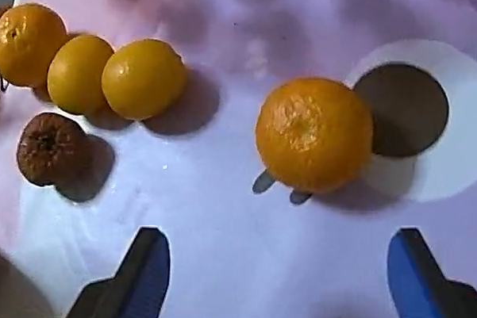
Operator: Which object has less sideways clearance from the picture's left border, the brown shrivelled fruit at x=53, y=154 or the orange at x=313, y=132?
A) the brown shrivelled fruit
B) the orange
Robot: A
Operator: Which image half, right or left, should the arm drop a lid in so it is on the other side from the brown shrivelled fruit at x=53, y=154?
A) left
B) right
Robot: B
Operator: Moving the orange at x=313, y=132 which way, left or right, would make it more off-centre in the picture?
A) left
B) right
Robot: B
